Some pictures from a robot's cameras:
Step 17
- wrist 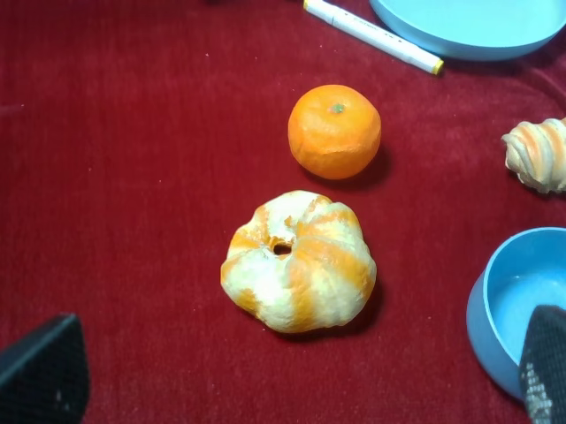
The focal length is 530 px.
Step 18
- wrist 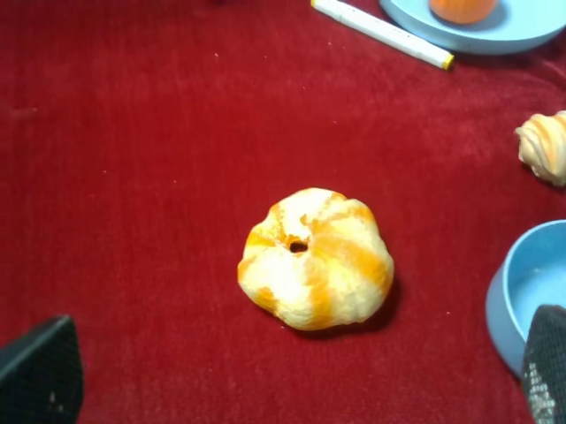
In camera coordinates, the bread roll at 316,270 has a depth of 345 mm.
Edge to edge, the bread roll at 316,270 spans 109 mm.
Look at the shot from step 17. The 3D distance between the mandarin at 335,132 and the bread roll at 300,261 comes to 107 mm.
